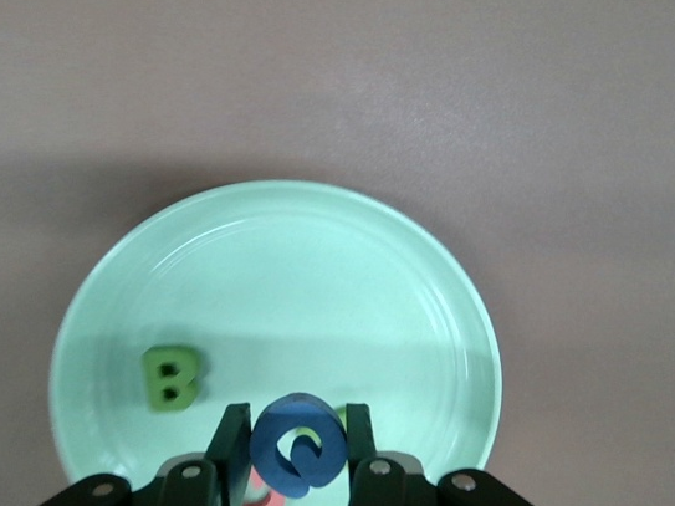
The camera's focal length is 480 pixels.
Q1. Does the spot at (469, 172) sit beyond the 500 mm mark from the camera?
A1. no

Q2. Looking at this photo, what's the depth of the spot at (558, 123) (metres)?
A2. 0.23 m from the camera.

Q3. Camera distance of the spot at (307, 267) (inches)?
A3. It's 9 in away.

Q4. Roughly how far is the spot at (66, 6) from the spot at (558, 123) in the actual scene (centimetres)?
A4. Best guess: 23 cm.

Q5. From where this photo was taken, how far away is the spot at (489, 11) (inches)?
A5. Around 8 in.

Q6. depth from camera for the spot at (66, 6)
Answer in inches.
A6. It's about 8 in away.

